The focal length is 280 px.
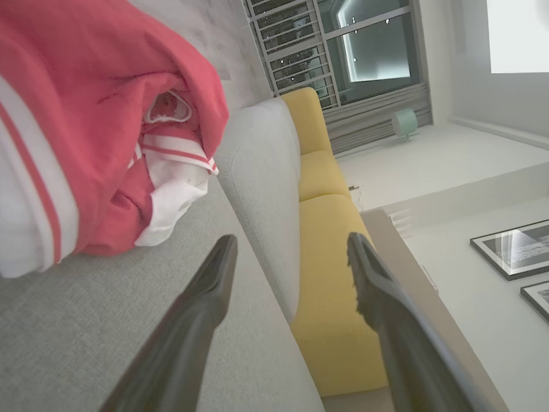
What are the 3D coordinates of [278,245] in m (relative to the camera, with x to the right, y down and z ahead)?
(0.013, 0.113, 0.800)

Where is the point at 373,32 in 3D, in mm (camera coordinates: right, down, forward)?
(1297, -2265, 3622)

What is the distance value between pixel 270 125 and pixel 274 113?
42.9cm

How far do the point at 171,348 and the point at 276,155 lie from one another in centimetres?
110.2

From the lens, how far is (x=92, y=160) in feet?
0.444

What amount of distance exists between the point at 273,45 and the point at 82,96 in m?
4.101

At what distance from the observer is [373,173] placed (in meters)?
2.776

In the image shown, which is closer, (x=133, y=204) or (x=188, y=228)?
(x=133, y=204)

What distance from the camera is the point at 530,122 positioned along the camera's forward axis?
2371 millimetres

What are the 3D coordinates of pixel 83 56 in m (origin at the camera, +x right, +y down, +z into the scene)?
(-0.094, -0.073, 0.141)

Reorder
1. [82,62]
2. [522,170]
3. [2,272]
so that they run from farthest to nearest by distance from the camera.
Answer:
[522,170] → [82,62] → [2,272]

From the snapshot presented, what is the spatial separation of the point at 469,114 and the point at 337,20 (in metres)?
2.034

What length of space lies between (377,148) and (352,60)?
4.201 feet

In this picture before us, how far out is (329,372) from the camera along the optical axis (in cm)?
88.4

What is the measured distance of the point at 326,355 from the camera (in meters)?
0.853

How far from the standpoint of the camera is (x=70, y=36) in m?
0.135

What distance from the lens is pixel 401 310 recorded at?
0.068m

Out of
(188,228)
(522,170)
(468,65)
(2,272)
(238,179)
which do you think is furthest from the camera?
(468,65)

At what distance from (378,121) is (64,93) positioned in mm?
4085

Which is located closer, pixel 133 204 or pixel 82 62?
pixel 82 62

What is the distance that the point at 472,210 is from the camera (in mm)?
2054

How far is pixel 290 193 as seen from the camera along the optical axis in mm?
1217

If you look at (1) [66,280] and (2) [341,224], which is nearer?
(1) [66,280]
